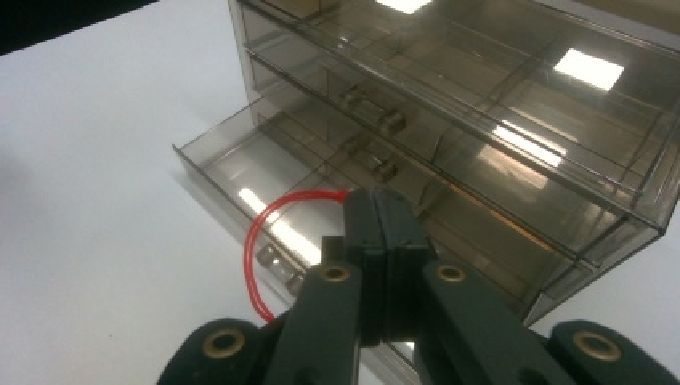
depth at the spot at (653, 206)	116 mm.
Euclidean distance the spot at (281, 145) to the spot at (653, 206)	218 mm.
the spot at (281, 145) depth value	269 mm.
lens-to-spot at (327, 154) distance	251 mm.
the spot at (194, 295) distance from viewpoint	201 mm.
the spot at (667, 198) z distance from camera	118 mm.
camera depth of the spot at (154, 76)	325 mm.
